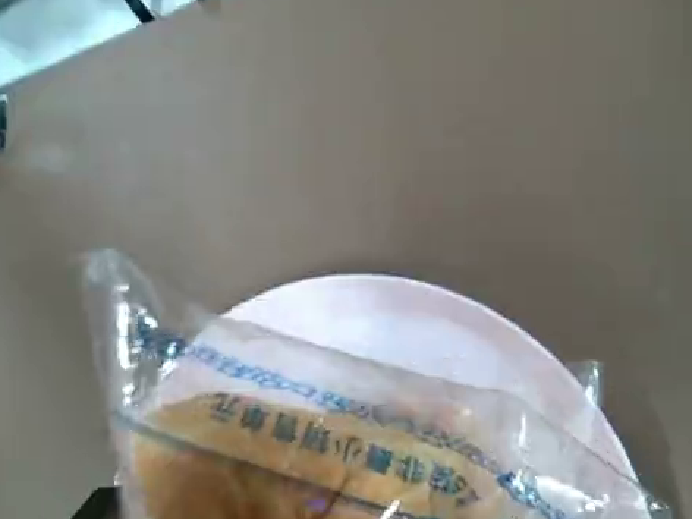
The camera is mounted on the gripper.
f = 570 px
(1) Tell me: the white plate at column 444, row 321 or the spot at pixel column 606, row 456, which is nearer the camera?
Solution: the spot at pixel column 606, row 456
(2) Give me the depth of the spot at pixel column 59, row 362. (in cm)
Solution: 24.9cm
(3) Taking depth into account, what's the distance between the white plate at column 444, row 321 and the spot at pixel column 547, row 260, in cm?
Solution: 4.4cm
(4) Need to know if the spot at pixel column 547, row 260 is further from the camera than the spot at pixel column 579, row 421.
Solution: yep
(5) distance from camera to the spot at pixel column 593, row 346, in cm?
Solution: 19.2cm
